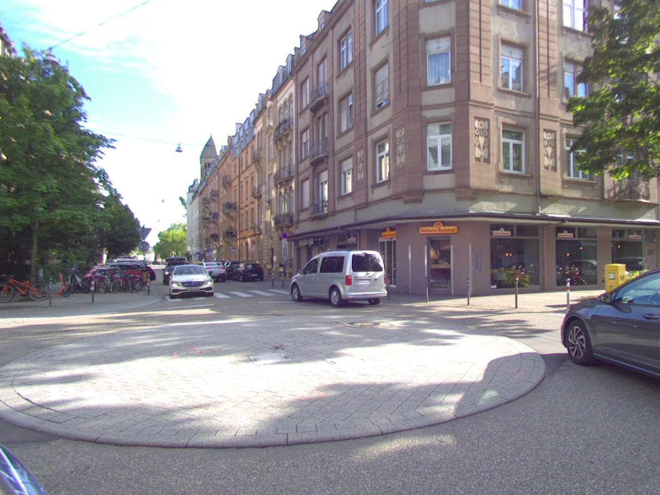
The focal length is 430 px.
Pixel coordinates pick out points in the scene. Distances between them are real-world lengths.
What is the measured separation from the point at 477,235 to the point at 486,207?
1.30 meters

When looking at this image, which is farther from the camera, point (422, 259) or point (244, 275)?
point (244, 275)

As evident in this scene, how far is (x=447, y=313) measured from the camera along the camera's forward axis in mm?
11656

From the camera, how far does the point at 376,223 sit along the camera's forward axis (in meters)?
18.8

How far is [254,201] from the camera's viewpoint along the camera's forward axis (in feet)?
149

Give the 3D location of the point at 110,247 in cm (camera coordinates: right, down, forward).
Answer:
(-3959, -7, 8031)

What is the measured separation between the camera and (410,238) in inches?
711

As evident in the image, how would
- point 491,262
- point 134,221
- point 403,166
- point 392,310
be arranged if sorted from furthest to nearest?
point 134,221
point 403,166
point 491,262
point 392,310

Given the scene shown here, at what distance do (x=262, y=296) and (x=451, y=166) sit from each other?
980 cm

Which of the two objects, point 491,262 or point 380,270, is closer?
point 380,270

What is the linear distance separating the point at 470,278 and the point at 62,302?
15.0 m

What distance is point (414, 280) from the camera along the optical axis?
1793cm

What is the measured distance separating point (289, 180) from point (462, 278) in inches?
783

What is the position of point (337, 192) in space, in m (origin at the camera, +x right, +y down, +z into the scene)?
(0.46, -3.18, 25.53)

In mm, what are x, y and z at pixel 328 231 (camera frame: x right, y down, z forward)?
(-63, -853, 23700)

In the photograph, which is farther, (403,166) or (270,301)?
(403,166)

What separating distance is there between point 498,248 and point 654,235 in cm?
772

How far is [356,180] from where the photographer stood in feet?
74.8

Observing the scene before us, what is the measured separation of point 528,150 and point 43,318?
1898 centimetres

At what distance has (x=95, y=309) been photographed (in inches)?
583

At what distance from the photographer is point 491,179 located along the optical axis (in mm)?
17560

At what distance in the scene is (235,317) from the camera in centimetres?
1130

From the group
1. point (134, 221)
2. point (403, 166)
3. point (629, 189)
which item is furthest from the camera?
point (134, 221)
